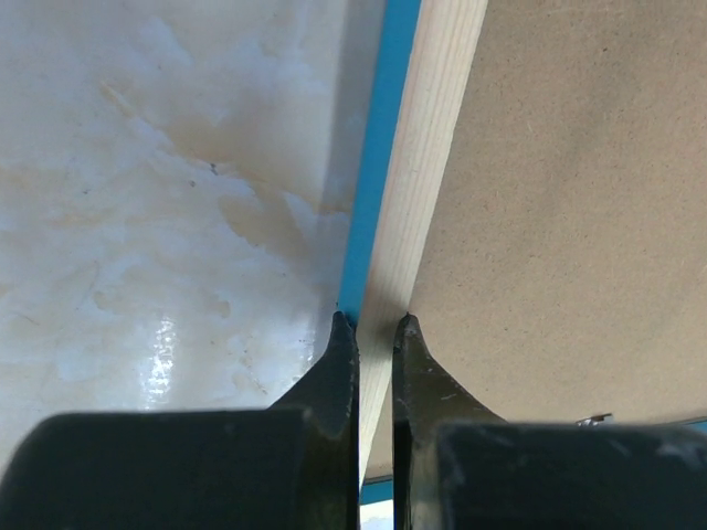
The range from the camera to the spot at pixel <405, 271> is 14.2cm.
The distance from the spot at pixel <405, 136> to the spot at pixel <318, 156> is 2.3cm.
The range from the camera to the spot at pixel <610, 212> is 16.0cm.
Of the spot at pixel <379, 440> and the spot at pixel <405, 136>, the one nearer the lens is the spot at pixel <379, 440>.
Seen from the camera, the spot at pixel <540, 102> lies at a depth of 13.0cm.
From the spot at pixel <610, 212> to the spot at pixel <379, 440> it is 12.2cm.
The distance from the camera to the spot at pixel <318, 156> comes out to 12.5cm.
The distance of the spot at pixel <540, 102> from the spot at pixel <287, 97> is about 7.0cm.
